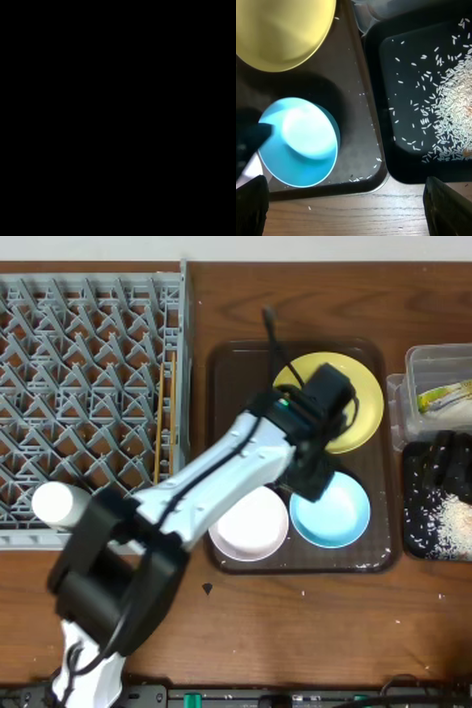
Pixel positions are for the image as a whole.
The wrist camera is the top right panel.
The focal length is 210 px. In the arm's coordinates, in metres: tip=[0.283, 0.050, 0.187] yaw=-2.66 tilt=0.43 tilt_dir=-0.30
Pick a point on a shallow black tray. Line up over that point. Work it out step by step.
Shallow black tray: at (398, 164)
Going straight down, the gripper lands at: (390, 125)
Gap right in the image ≈ 0.012 m
Gap up in the image ≈ -0.052 m
Image right, in the arm's axes = (cos(yaw), sin(yaw)) = (cos(-2.66), sin(-2.66)) = (-0.886, -0.463)
Image up, in the arm's axes = (-sin(yaw), cos(yaw)) = (0.463, -0.886)
Move = gap right × image right + gap up × image up = 0.012 × (-0.886, -0.463) + (-0.052) × (0.463, -0.886) = (-0.035, 0.041) m
New position = tip + move = (0.283, 0.050) + (-0.035, 0.041) = (0.248, 0.091) m
Distance to move = √((-0.035)² + 0.041²) = 0.054 m
Lined up before moving (within 0.02 m)? 0.054 ≥ 0.02, so no
